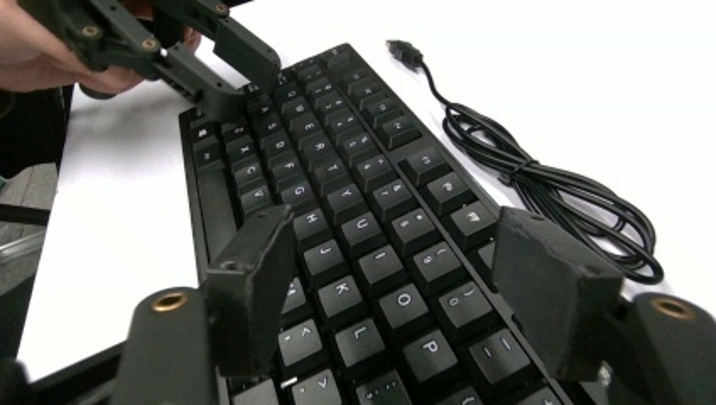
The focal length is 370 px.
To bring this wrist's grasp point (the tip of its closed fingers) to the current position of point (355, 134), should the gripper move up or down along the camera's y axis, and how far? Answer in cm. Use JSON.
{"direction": "up", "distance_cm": 4.3}

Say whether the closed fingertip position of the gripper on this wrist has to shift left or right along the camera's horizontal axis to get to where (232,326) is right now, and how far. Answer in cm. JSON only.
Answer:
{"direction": "left", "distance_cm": 3.2}

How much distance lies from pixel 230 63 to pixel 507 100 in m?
0.176

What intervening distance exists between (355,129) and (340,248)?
7.1 centimetres

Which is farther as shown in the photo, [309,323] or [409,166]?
[409,166]

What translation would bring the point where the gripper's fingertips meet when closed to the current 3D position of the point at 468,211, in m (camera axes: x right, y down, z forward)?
(0.036, -0.003, 0.035)

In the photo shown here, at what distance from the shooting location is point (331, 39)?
0.305 m

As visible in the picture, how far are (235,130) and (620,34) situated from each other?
257 mm

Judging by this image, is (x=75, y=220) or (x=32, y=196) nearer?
(x=75, y=220)

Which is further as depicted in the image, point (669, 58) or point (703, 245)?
point (669, 58)

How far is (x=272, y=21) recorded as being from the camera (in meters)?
0.348

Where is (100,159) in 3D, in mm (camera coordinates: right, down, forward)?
(-180, -30, 255)

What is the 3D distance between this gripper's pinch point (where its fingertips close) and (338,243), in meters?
0.050

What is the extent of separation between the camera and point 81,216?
221 mm

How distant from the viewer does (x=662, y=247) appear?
0.146m

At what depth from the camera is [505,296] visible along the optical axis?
0.305 ft

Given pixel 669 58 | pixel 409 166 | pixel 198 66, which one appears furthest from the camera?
pixel 669 58

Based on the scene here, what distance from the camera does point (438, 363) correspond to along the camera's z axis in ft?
0.380

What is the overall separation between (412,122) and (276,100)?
9.2 centimetres

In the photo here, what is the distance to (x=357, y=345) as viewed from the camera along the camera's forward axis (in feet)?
0.408

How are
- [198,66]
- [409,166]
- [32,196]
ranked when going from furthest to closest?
[32,196] → [198,66] → [409,166]

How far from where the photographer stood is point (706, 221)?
15.0 cm

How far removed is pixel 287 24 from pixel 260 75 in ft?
0.447

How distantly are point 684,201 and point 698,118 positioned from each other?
6.0 cm

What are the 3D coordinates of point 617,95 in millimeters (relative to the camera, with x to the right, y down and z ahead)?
(147, -61, 206)

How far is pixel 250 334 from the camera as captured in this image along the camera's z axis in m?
0.069

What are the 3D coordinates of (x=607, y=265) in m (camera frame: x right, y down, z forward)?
(0.046, 0.012, 0.068)
